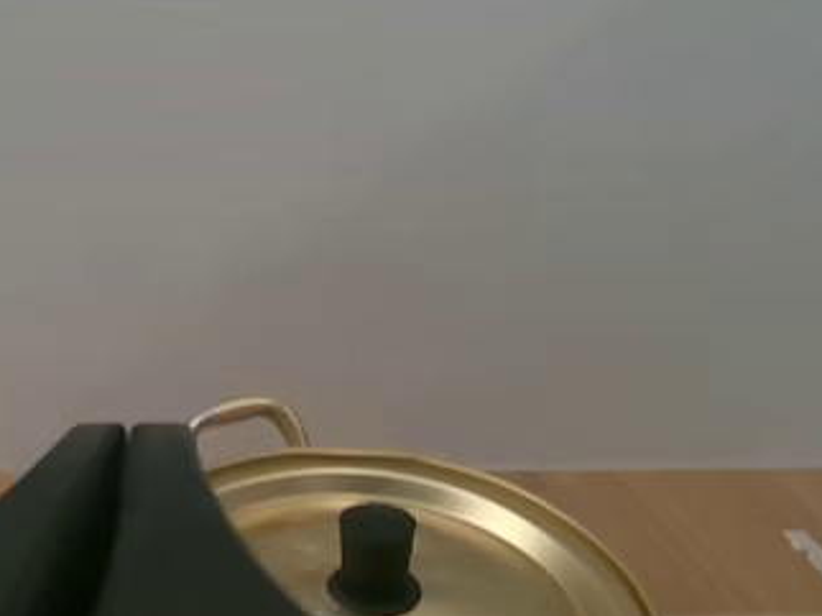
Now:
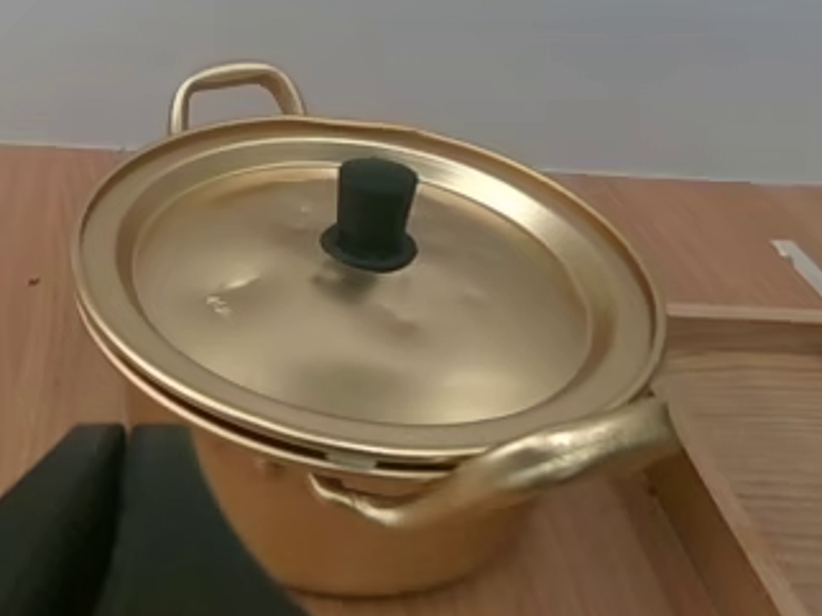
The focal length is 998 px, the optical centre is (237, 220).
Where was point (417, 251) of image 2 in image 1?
[421, 593]
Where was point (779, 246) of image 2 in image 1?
[792, 538]
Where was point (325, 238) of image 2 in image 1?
[331, 584]
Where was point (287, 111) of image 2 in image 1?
[291, 443]
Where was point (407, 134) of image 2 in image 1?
[409, 461]
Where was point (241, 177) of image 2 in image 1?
[250, 516]
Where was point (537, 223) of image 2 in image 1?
[542, 551]
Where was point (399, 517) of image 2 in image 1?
out of view
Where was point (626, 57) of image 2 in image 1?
[613, 356]
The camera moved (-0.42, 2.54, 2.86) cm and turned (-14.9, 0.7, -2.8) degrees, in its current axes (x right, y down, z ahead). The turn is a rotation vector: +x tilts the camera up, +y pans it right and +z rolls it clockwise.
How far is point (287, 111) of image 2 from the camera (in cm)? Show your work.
Same point in image 1: (291, 443)
Lens distortion: small
Corrected for the turn = (291, 443) rotated by (14.9, -0.7, 2.8) degrees = (273, 182)
Parallax in y = 182 - 111 = 71 px
Pixels from centre = 182 - 220 = -38 px
Depth = (focal length * move down - pixels from centre * move ahead) / parallax = (998 * 2.54 - (-38) * 2.86) / 71 = (2534.92 - (-108.68)) / 71 = 2643.6 / 71 = 37.2 cm
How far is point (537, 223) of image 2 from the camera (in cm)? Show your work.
Same point in image 1: (542, 551)
Lens distortion: small
Corrected for the turn = (542, 551) rotated by (14.9, -0.7, 2.8) degrees = (504, 293)
Parallax in y = 293 - 223 = 70 px
Pixels from centre = 293 - 220 = 73 px
Depth = (focal length * move down - pixels from centre * move ahead) / parallax = (998 * 2.54 - 73 * 2.86) / 70 = (2534.92 - 208.78) / 70 = 2326.14 / 70 = 33.2 cm
